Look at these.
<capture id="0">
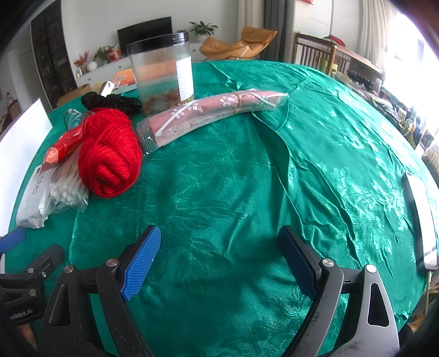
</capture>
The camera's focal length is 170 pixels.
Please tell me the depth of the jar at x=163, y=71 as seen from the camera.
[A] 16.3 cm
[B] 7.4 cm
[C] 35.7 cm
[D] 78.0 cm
[A] 16.3 cm
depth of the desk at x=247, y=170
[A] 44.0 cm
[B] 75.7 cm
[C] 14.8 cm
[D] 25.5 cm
[C] 14.8 cm
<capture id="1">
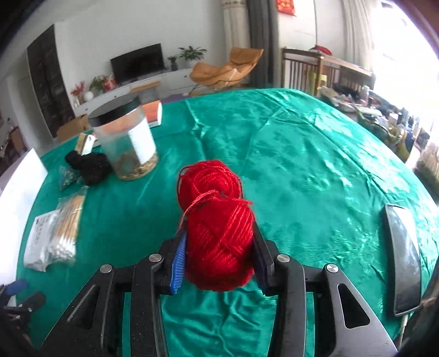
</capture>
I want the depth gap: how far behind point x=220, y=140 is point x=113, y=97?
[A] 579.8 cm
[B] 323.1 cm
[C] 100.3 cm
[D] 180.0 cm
[D] 180.0 cm
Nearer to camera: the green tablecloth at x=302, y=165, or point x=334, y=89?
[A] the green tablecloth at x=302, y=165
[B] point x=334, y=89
[A] the green tablecloth at x=302, y=165
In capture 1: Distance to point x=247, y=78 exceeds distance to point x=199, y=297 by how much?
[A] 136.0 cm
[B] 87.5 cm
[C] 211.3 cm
[C] 211.3 cm
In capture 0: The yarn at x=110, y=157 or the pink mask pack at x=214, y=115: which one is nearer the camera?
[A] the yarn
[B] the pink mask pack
[A] the yarn
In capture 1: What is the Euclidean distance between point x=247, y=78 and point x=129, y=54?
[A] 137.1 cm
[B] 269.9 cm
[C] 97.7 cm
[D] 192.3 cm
[D] 192.3 cm
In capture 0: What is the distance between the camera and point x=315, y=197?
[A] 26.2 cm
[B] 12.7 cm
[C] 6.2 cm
[B] 12.7 cm
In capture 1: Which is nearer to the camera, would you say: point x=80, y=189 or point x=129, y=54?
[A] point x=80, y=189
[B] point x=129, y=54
[A] point x=80, y=189
